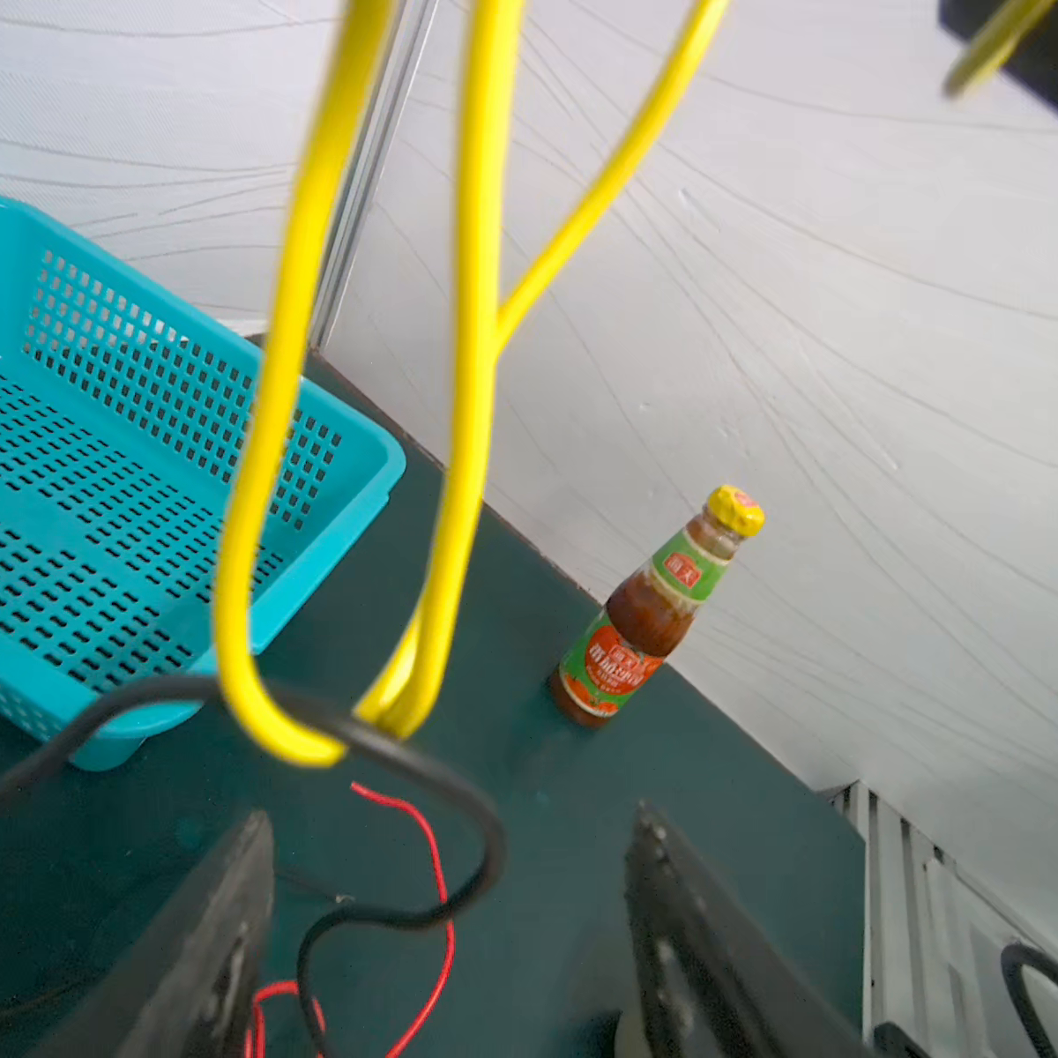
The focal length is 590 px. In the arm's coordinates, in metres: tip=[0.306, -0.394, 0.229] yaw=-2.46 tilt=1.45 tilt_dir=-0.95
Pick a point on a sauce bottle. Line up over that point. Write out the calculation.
Sauce bottle: pixel (641, 626)
Where the gripper would land: below the image
Offset right in the image ~ 0.195 m
Offset up in the image ~ 0.226 m
Image right, in the arm's axes = (cos(yaw), sin(yaw)) = (cos(-2.46), sin(-2.46)) = (-0.777, -0.630)
Image up, in the arm's axes = (-sin(yaw), cos(yaw)) = (0.630, -0.777)
Move = offset right * image right + offset up * image up = 0.195 * (-0.777, -0.630) + 0.226 * (0.630, -0.777) = (-0.009, -0.298) m
Target = tip + move = (0.306, -0.394) + (-0.009, -0.298) = (0.297, -0.692) m
Distance to move = sqrt((-0.009)**2 + (-0.298)**2) = 0.298 m
Lined up already (within 0.02 m)? 0.298 >= 0.02, so no
